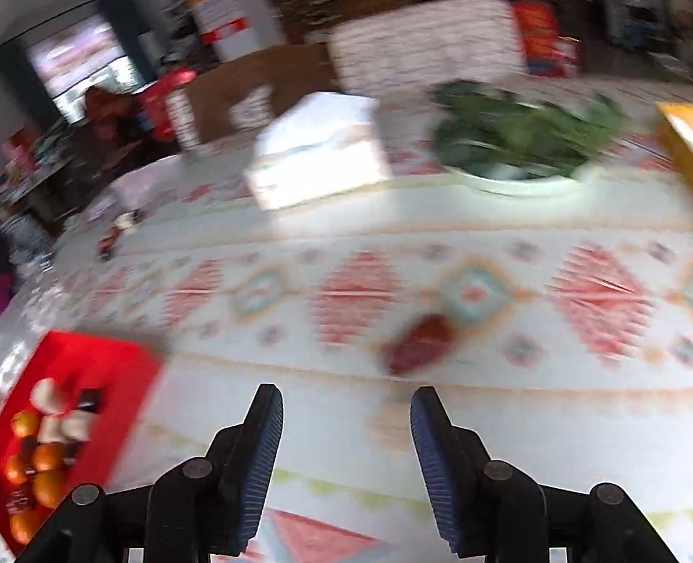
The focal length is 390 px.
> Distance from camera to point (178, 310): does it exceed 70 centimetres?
No
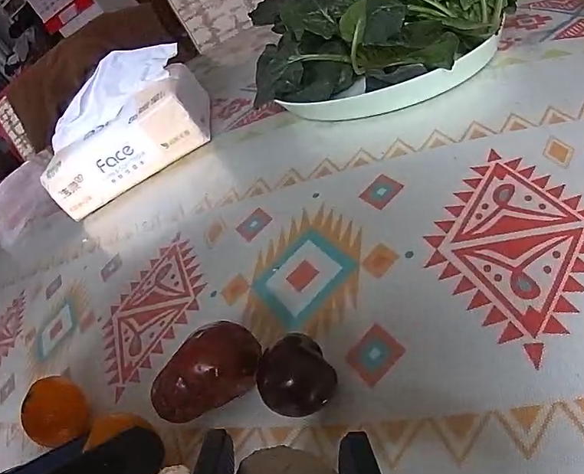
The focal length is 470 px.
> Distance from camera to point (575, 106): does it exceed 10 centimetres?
Yes
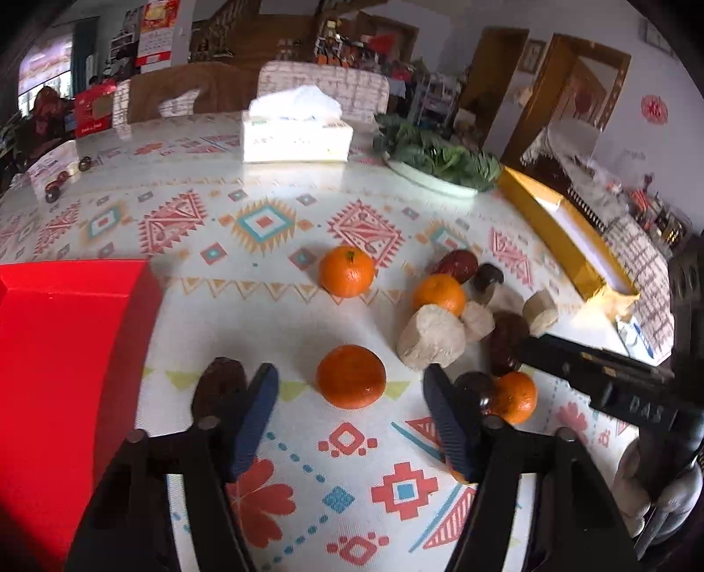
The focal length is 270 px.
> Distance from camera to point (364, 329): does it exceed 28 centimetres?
No
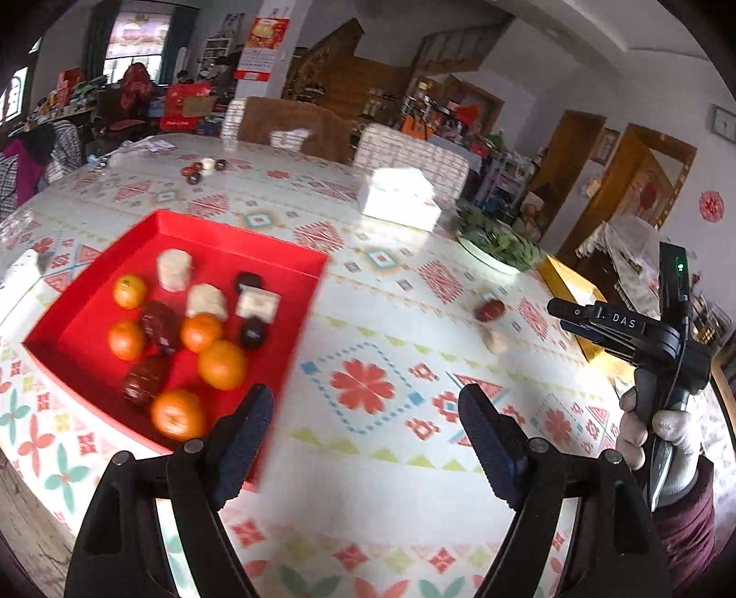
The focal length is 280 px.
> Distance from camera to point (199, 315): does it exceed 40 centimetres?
No
